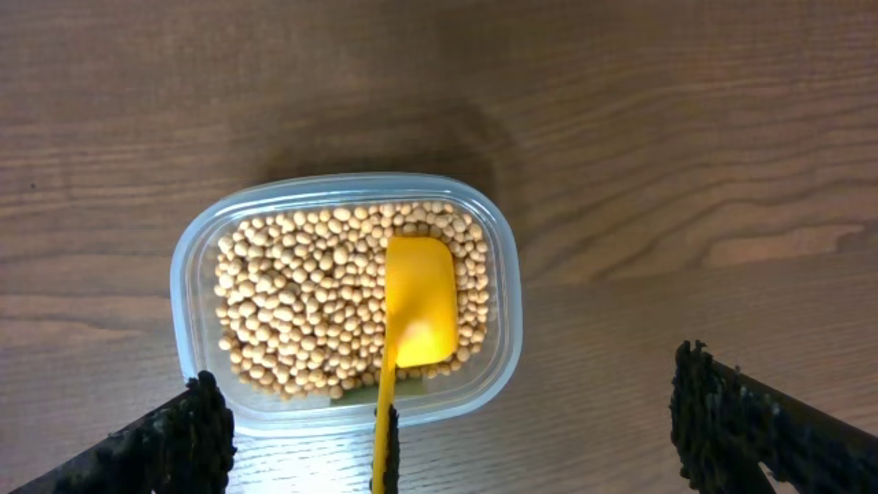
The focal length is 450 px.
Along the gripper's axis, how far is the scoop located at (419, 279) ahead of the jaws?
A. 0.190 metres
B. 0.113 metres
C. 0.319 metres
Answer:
B
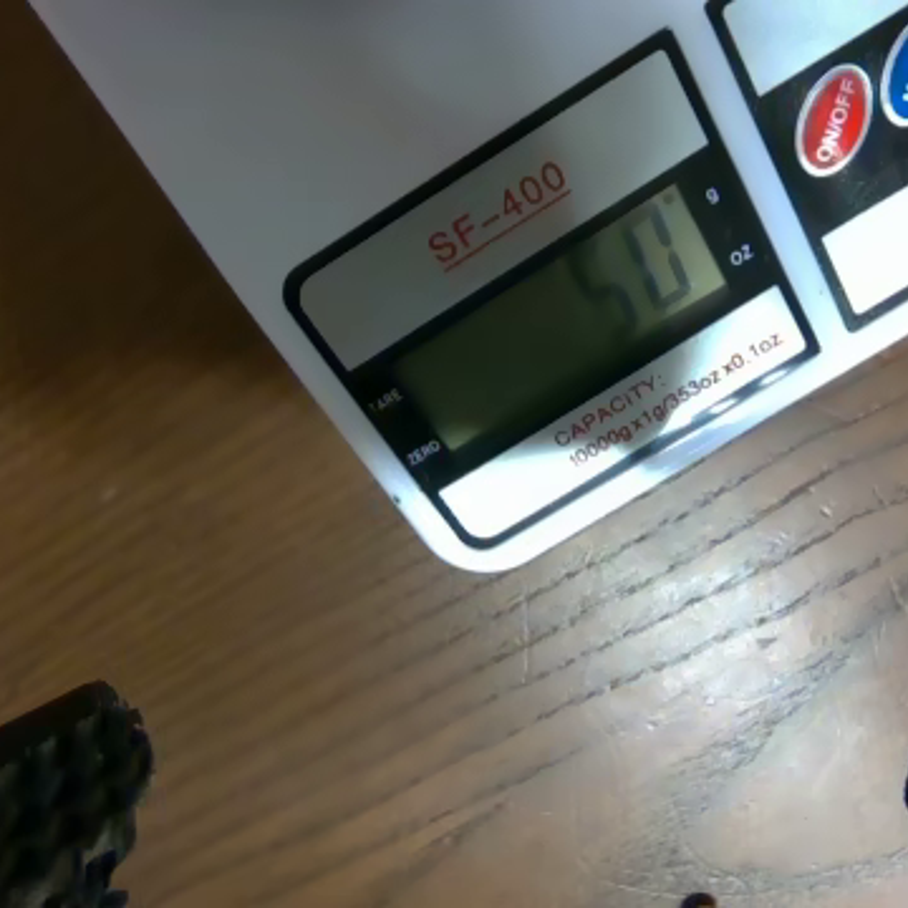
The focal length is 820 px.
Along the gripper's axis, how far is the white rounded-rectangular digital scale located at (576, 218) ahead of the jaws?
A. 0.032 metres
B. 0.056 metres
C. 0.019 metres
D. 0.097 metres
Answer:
B
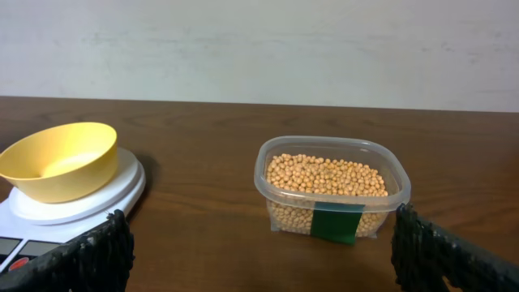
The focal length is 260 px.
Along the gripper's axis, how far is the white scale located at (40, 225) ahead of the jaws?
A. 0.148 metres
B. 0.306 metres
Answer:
A
